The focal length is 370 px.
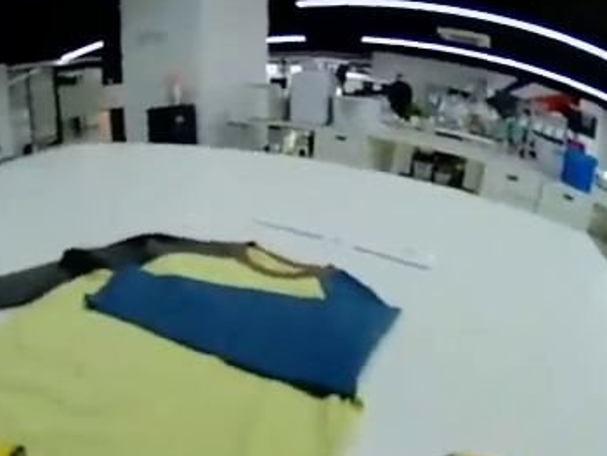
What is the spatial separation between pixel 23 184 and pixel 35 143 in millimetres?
5364

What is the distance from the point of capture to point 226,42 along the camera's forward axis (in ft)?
9.996

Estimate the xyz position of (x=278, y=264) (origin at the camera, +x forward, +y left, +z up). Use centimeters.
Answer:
(46.6, 3.2, -4.7)

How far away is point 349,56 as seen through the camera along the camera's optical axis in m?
6.137

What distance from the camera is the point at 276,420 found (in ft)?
0.777

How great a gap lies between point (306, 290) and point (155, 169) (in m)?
0.793

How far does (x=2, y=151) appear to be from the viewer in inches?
168.29

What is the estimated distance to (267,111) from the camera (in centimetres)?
281.4

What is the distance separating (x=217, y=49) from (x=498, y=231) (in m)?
3.012

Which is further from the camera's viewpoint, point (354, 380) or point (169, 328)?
point (169, 328)

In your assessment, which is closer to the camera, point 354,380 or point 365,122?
point 354,380

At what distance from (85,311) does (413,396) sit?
33.9 centimetres

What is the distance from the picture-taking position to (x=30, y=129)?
4.674 m

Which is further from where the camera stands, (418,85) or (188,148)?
(418,85)

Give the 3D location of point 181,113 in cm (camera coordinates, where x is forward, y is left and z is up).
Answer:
(273.5, 93.8, 95.2)

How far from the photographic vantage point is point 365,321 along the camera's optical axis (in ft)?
1.170

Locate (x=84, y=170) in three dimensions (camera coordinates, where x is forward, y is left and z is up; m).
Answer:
(1.037, 0.704, 0.214)

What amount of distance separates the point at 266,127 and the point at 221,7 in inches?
49.54

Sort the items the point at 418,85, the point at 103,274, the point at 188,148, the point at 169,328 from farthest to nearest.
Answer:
the point at 418,85 → the point at 188,148 → the point at 103,274 → the point at 169,328

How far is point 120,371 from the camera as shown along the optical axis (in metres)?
0.262

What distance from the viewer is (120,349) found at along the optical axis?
0.947 feet

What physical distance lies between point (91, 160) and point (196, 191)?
0.746 metres

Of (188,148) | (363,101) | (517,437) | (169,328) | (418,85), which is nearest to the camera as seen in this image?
(517,437)
